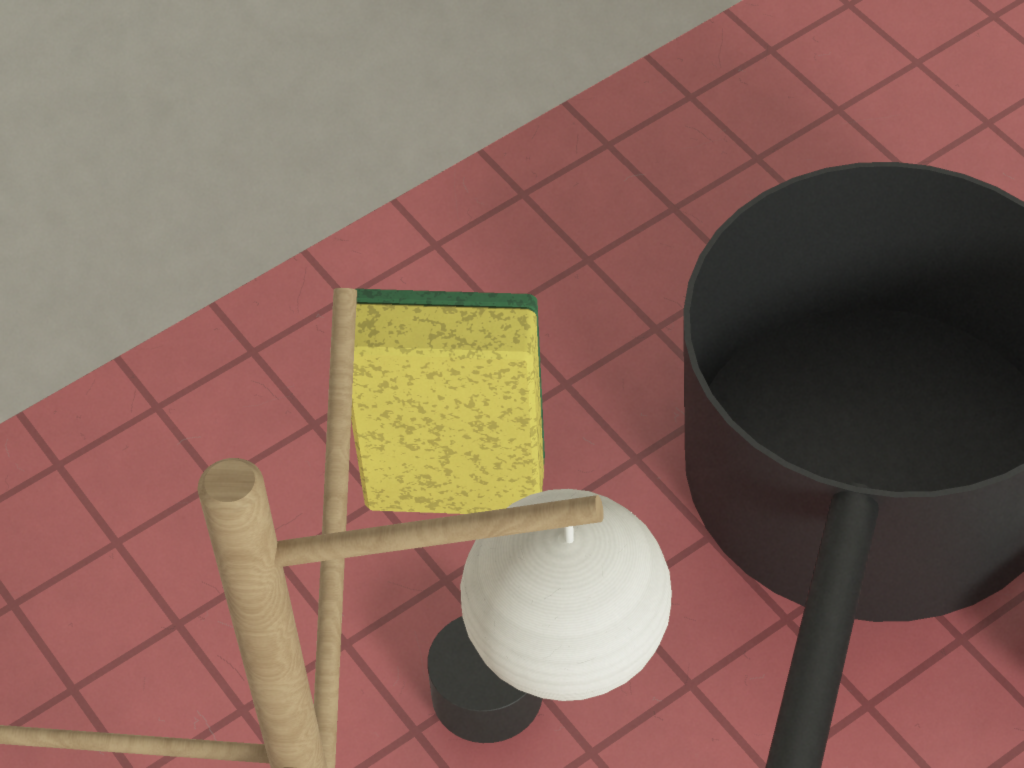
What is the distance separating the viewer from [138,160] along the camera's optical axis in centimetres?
252.2

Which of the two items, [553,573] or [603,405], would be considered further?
[603,405]

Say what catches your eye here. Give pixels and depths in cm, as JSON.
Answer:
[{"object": "ball", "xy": [568, 602], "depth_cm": 60.8}, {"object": "pot", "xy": [869, 389], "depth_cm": 123.1}]

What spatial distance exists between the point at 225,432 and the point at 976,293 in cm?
39.7

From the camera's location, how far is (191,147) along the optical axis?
2.530 metres

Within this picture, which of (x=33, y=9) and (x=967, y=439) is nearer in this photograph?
(x=967, y=439)

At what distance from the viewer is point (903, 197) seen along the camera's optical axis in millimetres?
1191

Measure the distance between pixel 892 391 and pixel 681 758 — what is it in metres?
0.239

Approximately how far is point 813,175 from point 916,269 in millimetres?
95

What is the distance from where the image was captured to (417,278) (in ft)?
4.237

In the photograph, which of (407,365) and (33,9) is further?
(33,9)

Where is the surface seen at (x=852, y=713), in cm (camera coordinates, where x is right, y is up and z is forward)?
(16.2, -15.7, 112.5)

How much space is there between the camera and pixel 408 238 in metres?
1.308

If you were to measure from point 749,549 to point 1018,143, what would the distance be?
0.329 m

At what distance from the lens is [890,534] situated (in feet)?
3.562

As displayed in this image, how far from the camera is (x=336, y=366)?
2.627ft

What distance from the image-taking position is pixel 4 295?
95.27 inches

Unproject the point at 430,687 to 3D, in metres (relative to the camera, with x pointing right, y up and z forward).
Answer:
(-0.039, -0.144, 1.122)
